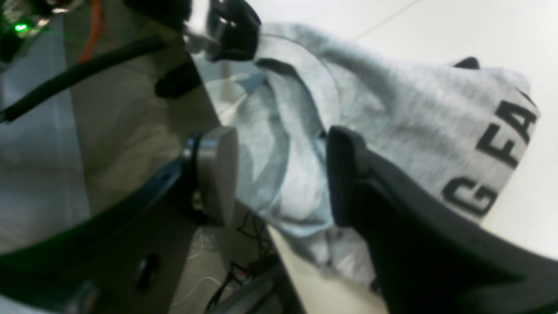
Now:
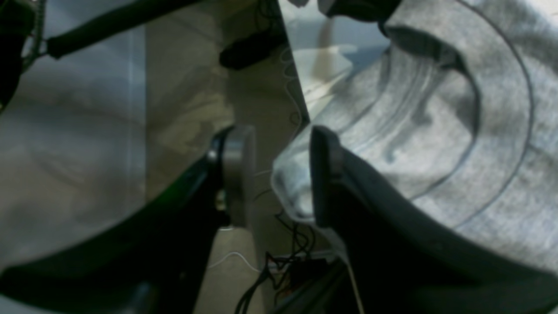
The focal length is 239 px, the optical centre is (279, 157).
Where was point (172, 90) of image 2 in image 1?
[109, 128]
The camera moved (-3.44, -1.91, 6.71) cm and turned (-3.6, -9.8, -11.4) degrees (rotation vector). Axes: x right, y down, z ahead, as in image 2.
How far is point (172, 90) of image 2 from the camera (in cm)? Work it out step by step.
Same point in image 1: (109, 128)
Lens distortion: small
Corrected for the turn = (109, 128) rotated by (3.6, 9.8, 11.4) degrees = (172, 90)
Shift in x = 172 - 172 = 0 px, too small to triangulate
Depth ≈ 131.5 cm
